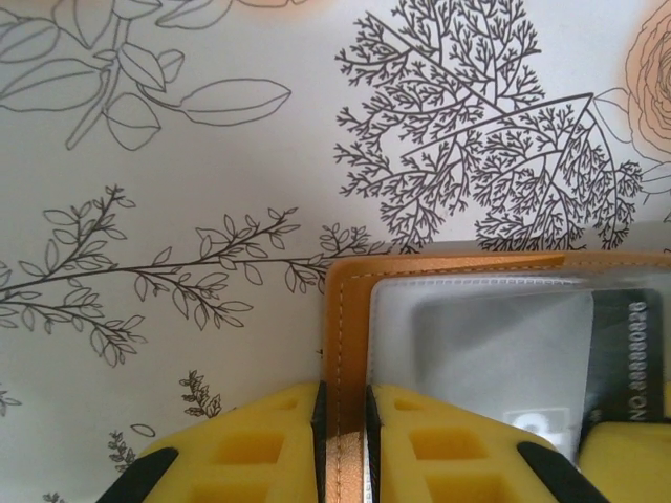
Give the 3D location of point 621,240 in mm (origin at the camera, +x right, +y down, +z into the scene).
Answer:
(74, -3, 107)

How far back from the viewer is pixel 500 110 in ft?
0.299

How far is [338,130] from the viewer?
8.3 centimetres

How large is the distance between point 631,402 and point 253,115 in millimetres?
117

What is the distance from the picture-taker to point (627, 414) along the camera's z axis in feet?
0.343

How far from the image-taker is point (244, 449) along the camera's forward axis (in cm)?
7.1

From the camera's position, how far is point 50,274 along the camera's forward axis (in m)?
0.076

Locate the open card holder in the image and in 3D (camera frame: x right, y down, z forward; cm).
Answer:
(351, 315), at (0.3, 1.4, 9.0)

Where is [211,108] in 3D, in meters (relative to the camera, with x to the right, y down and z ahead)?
(-0.024, -0.027, 0.077)

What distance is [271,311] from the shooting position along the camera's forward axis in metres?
0.087

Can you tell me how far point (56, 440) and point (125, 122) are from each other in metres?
0.065

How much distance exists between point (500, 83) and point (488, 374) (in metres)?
0.069

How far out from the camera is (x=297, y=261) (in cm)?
8.7

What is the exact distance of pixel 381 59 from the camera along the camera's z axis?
0.270 ft

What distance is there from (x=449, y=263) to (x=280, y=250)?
38 millimetres
